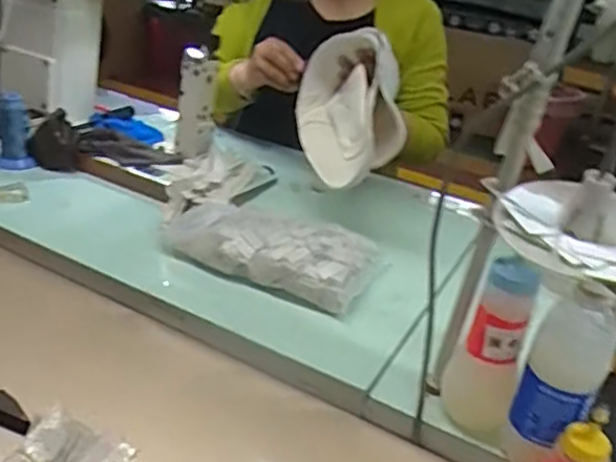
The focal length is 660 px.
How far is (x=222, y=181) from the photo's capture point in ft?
3.142

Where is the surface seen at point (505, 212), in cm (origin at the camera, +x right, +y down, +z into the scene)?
(15.2, -1.4, 51.9)

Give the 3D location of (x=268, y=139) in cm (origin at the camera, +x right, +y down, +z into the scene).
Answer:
(-8.0, -18.3, 132.4)

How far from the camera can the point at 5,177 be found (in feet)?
3.093

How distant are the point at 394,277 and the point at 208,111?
1.434ft

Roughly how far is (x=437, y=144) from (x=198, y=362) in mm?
708

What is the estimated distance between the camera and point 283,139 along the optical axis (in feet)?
4.390

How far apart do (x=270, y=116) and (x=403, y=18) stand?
308 millimetres

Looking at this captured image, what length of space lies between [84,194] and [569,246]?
74.0cm

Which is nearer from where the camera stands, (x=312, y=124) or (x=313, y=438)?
(x=313, y=438)

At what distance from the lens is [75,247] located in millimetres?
1027

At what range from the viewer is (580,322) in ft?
1.825

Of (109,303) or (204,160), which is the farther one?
(204,160)

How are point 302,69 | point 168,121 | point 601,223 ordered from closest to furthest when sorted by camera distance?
point 601,223 < point 302,69 < point 168,121

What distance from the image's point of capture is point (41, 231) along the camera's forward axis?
0.995m

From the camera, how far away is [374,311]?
2.543ft

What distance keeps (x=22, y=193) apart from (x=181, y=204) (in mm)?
227

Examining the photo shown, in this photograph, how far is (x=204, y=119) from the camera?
1.083 metres

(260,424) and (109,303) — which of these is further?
(109,303)

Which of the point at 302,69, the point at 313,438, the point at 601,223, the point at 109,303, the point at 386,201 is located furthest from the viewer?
the point at 386,201

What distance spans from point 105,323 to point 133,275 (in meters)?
0.145

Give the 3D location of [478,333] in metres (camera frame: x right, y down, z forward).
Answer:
(0.158, 0.095, 0.623)

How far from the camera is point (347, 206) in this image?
1115mm
